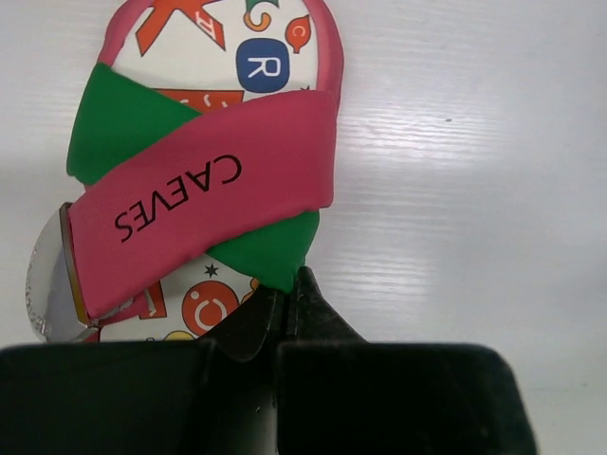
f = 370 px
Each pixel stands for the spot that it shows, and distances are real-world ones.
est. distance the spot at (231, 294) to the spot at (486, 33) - 0.185 m
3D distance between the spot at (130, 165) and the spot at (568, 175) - 0.227 m
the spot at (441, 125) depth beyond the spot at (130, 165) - 0.074 m
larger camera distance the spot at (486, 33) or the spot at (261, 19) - the spot at (486, 33)
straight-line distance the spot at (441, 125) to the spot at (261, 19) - 0.108 m
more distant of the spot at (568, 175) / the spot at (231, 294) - the spot at (568, 175)
